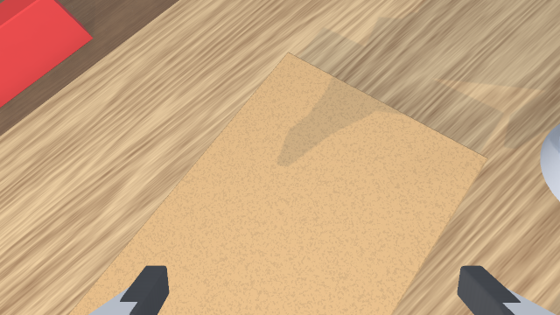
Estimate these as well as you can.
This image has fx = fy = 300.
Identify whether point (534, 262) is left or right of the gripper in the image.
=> Right
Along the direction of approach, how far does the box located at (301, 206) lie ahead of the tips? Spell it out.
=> Five centimetres
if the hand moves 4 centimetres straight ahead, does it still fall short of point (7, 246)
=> Yes
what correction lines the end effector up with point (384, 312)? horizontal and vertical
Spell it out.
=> Right three centimetres; down three centimetres
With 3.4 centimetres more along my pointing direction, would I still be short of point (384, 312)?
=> No
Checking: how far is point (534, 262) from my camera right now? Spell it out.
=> Sixteen centimetres
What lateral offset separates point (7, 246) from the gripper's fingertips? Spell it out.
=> Left twenty centimetres
